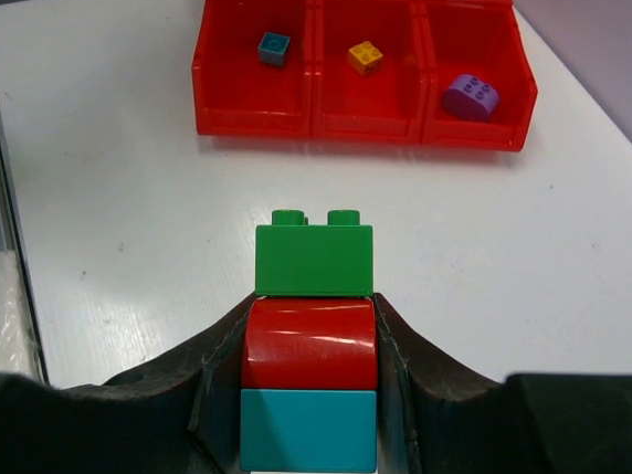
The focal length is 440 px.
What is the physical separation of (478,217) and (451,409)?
1.517ft

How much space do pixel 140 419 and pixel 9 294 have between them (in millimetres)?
432

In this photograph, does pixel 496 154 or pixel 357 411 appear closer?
pixel 357 411

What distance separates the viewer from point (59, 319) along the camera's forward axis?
396mm

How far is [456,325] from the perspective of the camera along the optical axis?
0.414 metres

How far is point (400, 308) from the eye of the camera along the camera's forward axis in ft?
1.372

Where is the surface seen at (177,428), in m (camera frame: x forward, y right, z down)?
(0.065, -0.021, 0.029)

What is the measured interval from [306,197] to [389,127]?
11.7cm

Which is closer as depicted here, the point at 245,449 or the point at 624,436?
the point at 624,436

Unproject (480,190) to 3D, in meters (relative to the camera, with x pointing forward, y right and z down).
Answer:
(0.487, 0.187, -0.053)

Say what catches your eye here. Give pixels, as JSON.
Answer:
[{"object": "tray", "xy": [253, 106]}]

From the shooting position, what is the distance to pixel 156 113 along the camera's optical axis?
1.663 feet

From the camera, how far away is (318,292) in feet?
0.376

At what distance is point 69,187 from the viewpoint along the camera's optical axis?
1.499 feet

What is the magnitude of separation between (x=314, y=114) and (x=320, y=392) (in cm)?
39.4

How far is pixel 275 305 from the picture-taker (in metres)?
0.113

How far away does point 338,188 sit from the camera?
47.6 cm

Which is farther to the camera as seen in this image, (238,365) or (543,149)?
(543,149)
